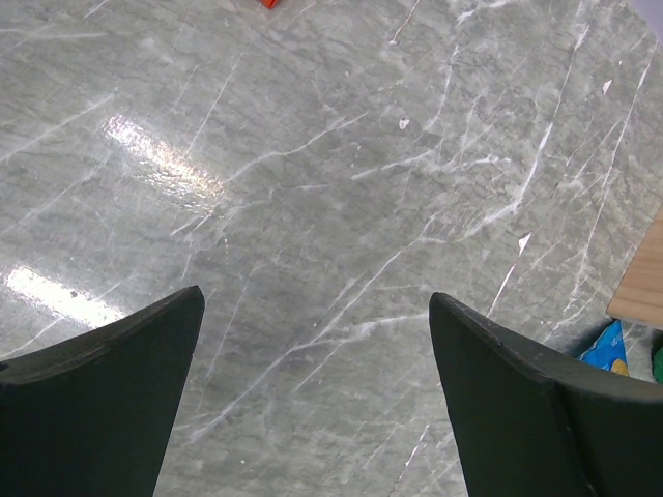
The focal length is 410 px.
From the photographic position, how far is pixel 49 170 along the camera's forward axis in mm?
267

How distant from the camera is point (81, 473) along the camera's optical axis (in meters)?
0.080

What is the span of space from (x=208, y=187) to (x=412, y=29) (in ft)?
0.725

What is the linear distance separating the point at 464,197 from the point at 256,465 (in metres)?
0.299

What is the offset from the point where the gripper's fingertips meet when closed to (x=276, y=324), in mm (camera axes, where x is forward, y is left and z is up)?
(180, 38, -42)

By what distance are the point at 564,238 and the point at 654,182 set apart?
15.1 centimetres

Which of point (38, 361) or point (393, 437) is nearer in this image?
point (38, 361)

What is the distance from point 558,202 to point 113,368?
0.445 meters

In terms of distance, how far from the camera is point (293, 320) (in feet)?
1.095

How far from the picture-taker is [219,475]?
1.065 ft

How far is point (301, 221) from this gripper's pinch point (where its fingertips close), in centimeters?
18.5

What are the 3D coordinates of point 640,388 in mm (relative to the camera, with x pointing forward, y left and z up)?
(65, -50, -22)

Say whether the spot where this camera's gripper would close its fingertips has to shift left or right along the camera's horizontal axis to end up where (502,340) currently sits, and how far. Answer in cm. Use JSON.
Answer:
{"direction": "right", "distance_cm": 4.7}

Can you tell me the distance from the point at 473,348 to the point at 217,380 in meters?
0.260

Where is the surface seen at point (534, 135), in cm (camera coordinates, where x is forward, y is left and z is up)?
(40.1, -20.3, 11.6)

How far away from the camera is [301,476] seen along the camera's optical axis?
1.146ft

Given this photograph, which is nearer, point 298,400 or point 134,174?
point 134,174

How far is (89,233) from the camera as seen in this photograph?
0.914ft

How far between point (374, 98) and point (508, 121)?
14.4 centimetres

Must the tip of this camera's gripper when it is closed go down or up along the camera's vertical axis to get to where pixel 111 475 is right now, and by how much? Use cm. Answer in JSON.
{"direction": "down", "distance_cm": 3.3}

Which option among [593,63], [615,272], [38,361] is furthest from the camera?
[615,272]

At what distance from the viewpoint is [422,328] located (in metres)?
0.377

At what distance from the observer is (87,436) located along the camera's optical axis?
8.1 cm

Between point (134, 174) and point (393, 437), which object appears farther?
point (393, 437)

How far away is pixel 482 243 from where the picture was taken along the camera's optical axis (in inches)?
15.40

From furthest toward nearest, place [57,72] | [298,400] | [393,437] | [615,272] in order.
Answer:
[615,272] → [393,437] → [298,400] → [57,72]

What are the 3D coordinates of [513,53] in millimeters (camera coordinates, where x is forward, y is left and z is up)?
(384, -175, 189)
